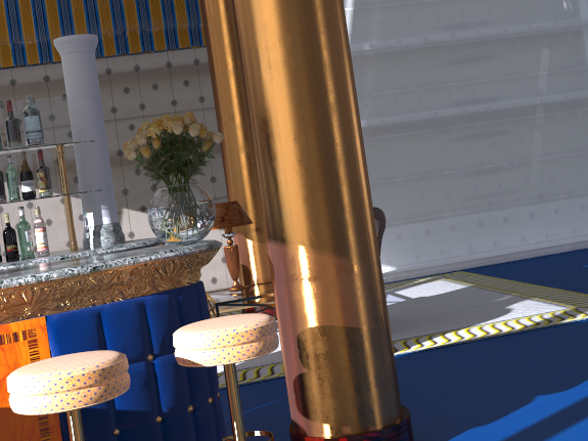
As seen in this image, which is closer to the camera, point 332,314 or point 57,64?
point 332,314

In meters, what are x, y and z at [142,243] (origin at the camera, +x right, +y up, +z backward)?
(-0.79, -0.12, -4.77)

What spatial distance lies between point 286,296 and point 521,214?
7252mm

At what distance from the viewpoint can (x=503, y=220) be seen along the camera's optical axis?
10.6m

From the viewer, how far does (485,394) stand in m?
4.89

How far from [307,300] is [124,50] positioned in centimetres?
660

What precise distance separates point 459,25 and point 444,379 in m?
6.15

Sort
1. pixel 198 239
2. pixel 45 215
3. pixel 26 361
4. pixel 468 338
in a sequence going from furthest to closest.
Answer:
pixel 468 338 > pixel 45 215 > pixel 198 239 > pixel 26 361

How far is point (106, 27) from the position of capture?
9.70m

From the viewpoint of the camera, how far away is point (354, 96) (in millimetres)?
3993

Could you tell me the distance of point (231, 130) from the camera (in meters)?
8.38

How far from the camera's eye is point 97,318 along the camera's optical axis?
3.53 meters

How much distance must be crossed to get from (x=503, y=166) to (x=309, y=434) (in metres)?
7.23

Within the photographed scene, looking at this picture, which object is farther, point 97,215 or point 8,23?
point 8,23

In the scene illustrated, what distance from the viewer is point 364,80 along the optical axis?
10.3 meters

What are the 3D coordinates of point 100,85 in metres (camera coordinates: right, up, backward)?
(-2.11, 1.47, -9.85)

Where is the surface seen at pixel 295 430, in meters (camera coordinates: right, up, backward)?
(0.01, -0.92, -4.08)

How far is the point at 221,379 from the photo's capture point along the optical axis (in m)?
6.21

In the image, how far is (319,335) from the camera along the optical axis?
389 centimetres

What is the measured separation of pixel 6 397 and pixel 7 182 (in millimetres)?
1491

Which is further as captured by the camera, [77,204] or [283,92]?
[77,204]

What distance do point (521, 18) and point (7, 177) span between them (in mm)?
7673

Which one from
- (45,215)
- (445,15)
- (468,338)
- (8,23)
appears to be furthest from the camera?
(445,15)
